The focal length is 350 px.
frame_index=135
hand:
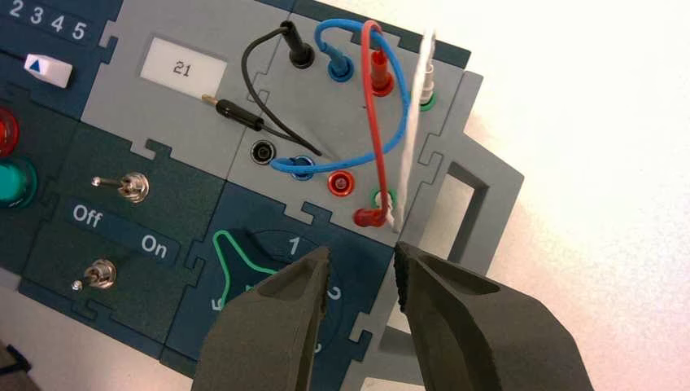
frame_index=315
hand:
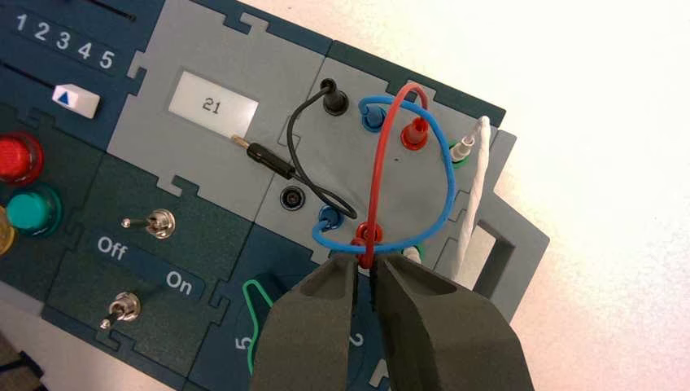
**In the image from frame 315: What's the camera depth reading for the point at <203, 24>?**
19.5 cm.

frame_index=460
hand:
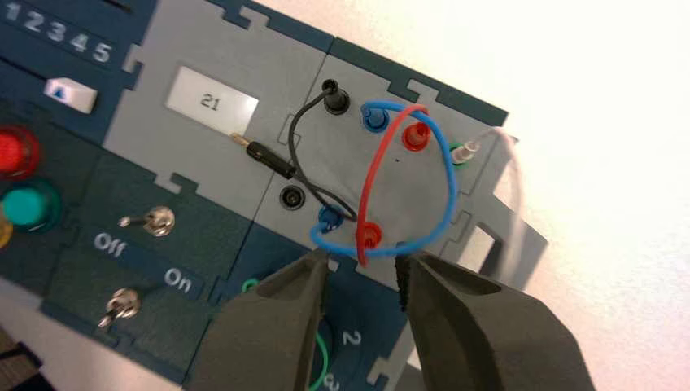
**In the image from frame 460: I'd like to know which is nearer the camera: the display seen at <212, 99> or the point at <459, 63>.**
The display seen at <212, 99>.

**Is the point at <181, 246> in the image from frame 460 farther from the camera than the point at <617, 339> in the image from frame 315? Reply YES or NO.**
NO.

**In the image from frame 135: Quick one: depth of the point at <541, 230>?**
25.6 cm.

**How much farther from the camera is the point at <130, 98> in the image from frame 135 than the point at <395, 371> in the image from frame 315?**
9.6 cm.

